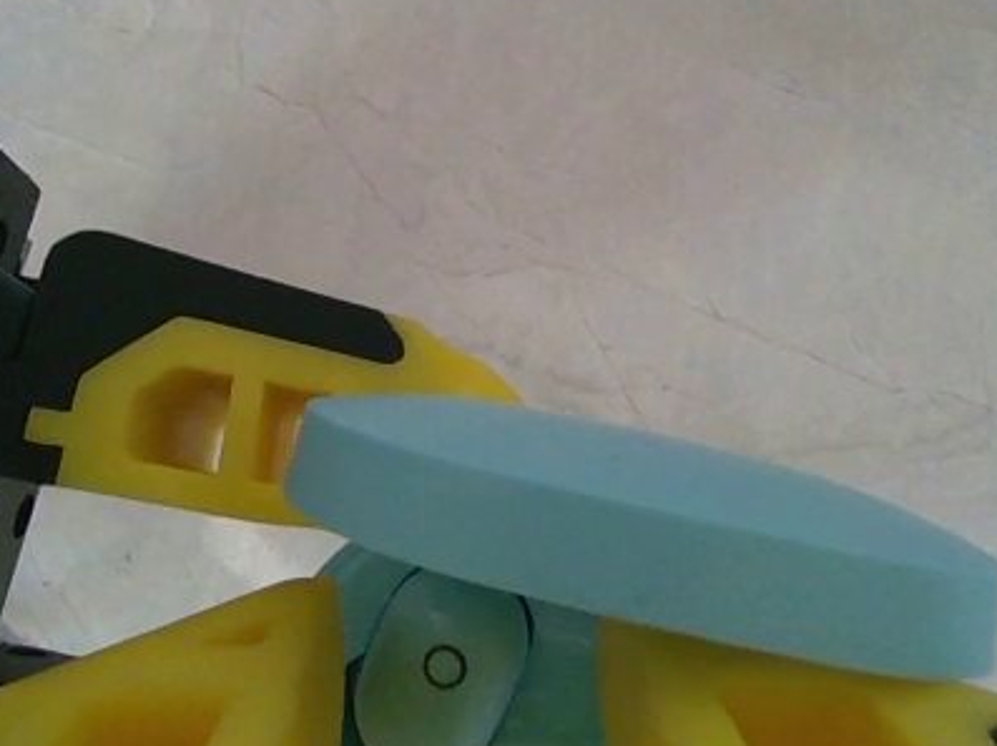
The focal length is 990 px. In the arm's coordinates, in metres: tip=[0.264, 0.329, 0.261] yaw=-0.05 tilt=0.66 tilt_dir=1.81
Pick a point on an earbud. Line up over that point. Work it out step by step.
Earbud: at (435, 669)
Spot straight below the gripper: (475, 622)
Offset right in the image ≈ -0.005 m
Offset up in the image ≈ -0.004 m
Image right, in the arm's axes = (cos(yaw), sin(yaw)) = (cos(-0.05), sin(-0.05)) = (0.999, -0.050)
Image up, in the arm's axes = (-sin(yaw), cos(yaw)) = (0.050, 0.999)
Move = offset right × image right + offset up × image up = -0.005 × (0.999, -0.050) + (-0.004) × (0.050, 0.999) = (-0.005, -0.004) m
Target = tip + move = (0.264, 0.329) + (-0.005, -0.004) = (0.259, 0.325) m
Length of the move = √((-0.005)² + (-0.004)²) = 0.006 m
Lined up before moving (within 0.02 m)? 0.006 < 0.02, so yes
